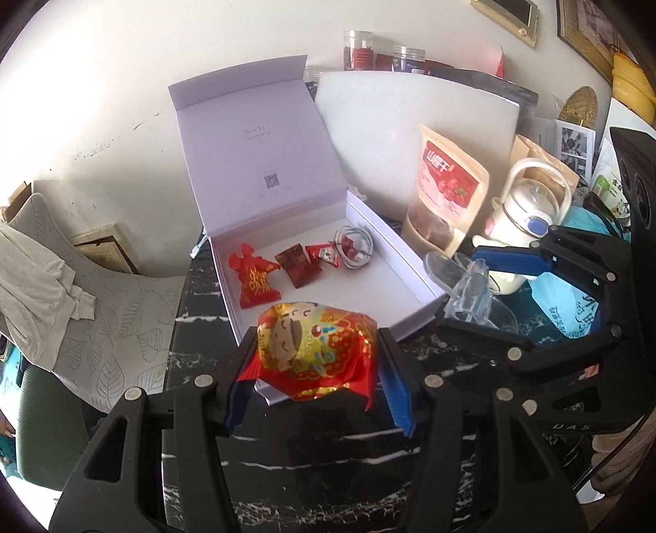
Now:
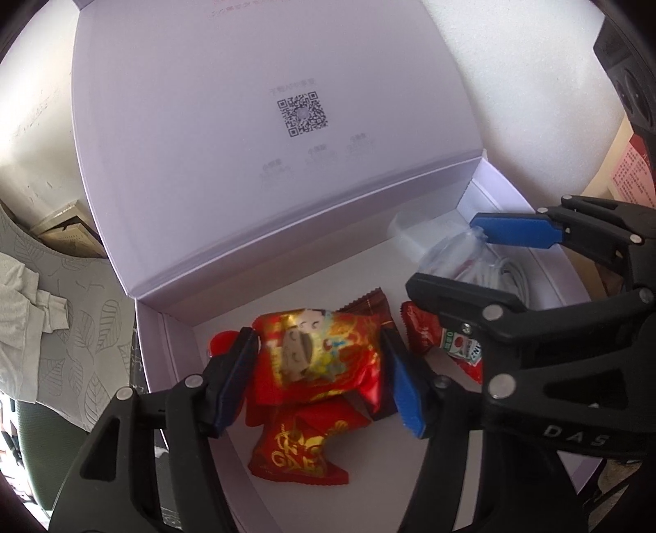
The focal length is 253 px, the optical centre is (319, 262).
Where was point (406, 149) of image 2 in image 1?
[313, 191]
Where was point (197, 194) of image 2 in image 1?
[233, 206]
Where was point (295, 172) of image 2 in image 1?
[268, 201]
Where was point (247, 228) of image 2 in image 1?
[250, 219]
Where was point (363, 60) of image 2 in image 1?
[296, 155]
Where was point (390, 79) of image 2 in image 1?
[308, 162]
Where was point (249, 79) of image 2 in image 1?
[253, 166]
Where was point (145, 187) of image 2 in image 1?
[214, 201]
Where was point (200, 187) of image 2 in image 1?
[235, 204]
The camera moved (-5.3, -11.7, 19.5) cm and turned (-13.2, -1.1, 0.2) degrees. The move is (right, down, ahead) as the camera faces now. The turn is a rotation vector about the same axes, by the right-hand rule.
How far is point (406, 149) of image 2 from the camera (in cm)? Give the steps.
In image 1: (313, 191)
Lens distortion: too large to triangulate
Estimated depth ~ 13.0 cm
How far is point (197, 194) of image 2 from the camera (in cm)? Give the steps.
In image 1: (233, 206)
Lens distortion: too large to triangulate
Estimated depth ~ 10.7 cm
